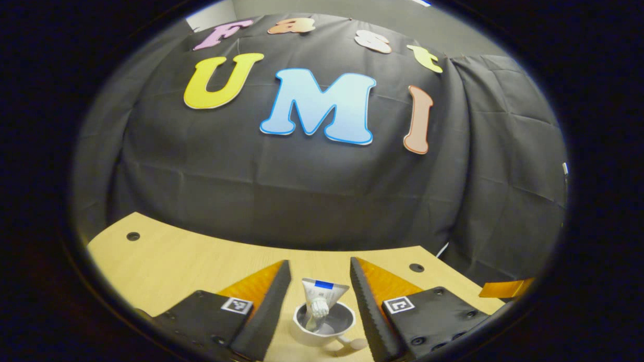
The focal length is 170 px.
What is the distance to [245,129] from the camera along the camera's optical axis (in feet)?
1.730

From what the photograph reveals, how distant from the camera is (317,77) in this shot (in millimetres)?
546

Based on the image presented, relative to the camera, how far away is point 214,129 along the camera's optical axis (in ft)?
1.647

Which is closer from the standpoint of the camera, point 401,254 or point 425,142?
point 401,254

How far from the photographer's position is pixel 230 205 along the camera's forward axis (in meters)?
0.528

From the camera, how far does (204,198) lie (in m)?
0.505

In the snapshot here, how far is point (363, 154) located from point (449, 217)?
0.654m

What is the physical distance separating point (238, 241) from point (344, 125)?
631 mm

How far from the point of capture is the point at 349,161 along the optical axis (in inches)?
23.64

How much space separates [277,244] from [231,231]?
18.4 centimetres

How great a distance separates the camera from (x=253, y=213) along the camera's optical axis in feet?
1.793

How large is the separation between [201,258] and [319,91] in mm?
732

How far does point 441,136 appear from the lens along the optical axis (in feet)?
2.147

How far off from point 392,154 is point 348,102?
0.940ft

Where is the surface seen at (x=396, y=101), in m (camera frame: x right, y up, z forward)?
(0.323, 0.394, 0.597)

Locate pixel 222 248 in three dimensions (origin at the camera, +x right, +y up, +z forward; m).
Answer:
(-0.290, -0.220, 0.384)

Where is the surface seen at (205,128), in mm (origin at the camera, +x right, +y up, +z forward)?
(-440, 229, 493)

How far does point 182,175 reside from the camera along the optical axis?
479 mm

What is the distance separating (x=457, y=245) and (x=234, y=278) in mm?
973

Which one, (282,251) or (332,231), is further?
(332,231)

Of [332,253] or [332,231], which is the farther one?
[332,231]
